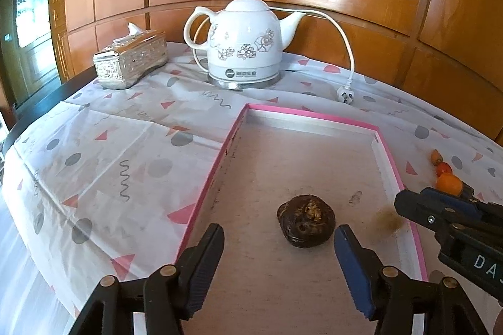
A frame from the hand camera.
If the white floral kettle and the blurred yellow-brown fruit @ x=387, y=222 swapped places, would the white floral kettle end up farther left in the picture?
No.
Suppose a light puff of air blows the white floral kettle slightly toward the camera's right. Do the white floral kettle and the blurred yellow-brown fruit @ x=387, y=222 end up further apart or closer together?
Closer together.
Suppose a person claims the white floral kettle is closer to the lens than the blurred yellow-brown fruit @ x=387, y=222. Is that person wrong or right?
Wrong.
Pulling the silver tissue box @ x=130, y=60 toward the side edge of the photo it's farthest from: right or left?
Right.
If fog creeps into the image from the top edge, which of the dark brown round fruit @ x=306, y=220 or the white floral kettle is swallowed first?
The white floral kettle.
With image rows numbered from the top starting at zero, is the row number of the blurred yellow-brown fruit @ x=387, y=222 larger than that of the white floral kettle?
Yes.
